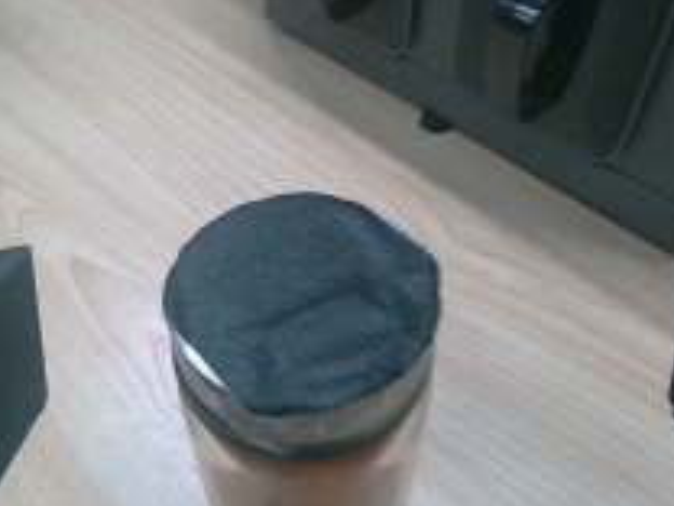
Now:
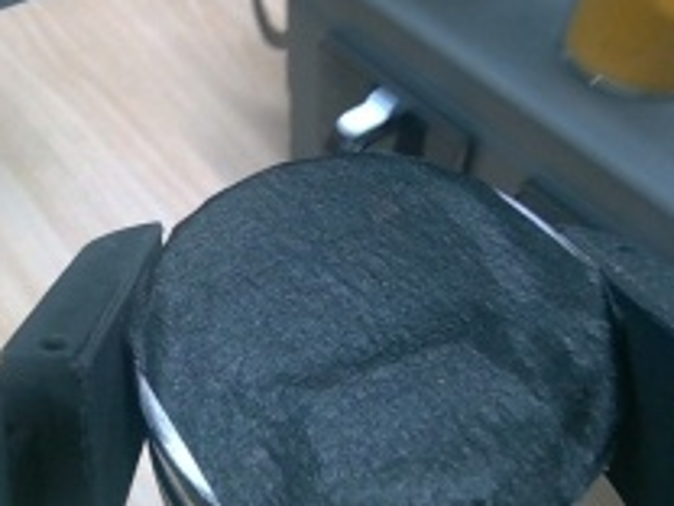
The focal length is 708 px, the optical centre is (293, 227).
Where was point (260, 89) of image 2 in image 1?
out of view
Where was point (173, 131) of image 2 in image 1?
[152, 5]
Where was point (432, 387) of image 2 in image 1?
moved
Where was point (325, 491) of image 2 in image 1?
moved
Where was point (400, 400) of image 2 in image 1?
moved
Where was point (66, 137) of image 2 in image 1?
[49, 18]
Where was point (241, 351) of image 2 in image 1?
moved
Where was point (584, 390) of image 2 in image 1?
on the gripper
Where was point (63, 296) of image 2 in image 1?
on the gripper
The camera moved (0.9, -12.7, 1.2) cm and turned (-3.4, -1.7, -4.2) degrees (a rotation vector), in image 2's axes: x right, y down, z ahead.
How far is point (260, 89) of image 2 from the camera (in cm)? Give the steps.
Same point in image 1: out of view, so can't triangulate
Depth by eye ~ 50.9 cm
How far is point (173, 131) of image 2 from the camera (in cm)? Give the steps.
Same point in image 1: (152, 5)
Lens distortion: small
Corrected for the turn = (152, 5) rotated by (3.4, 1.7, 4.2) degrees = (189, -50)
Disparity in y = -50 - 131 = -181 px
Pixels from centre = -50 - 227 = -277 px
Depth = (focal length * move down - pixels from centre * move ahead) / disparity = (708 * (-12.7) - (-277) * 1.2) / (-181) = (-8991.6 - (-332.4)) / (-181) = -8659.2 / (-181) = 47.8 cm
